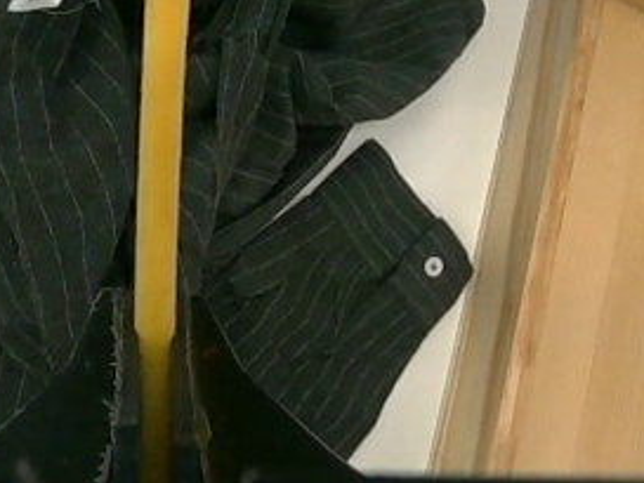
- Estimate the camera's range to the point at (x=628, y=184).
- 65.1 centimetres.
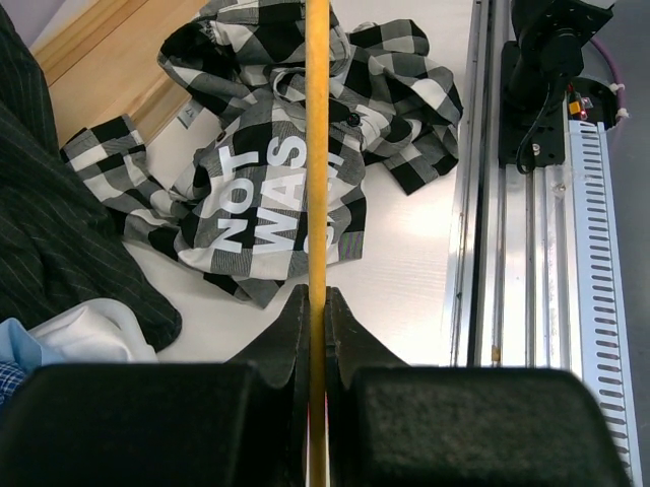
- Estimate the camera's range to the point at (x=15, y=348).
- 27.6 centimetres.
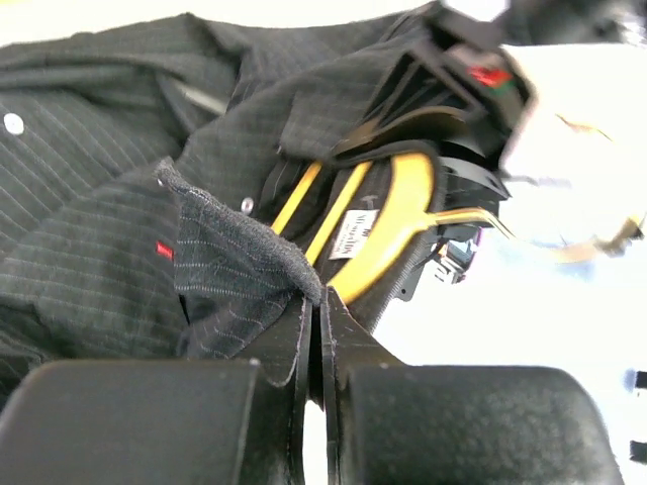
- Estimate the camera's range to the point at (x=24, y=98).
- 34.0 centimetres.
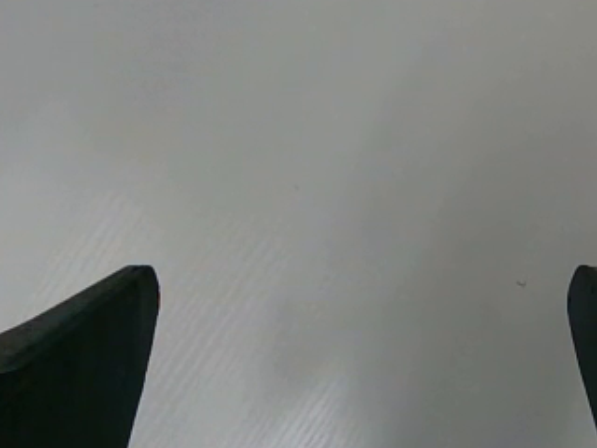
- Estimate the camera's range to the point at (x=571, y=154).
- 35.0 centimetres.
